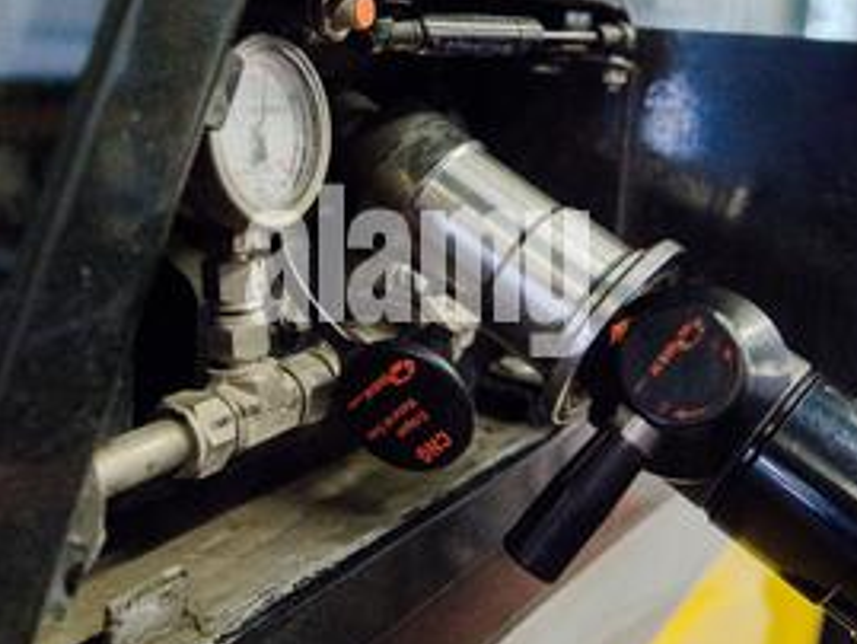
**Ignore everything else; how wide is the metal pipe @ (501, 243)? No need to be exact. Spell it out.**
five centimetres

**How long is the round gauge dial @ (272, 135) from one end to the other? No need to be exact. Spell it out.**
six centimetres

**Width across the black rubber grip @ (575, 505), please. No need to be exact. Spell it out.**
two centimetres

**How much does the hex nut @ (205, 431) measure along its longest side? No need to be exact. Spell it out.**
three centimetres

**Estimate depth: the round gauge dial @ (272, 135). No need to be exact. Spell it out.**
forty-seven centimetres

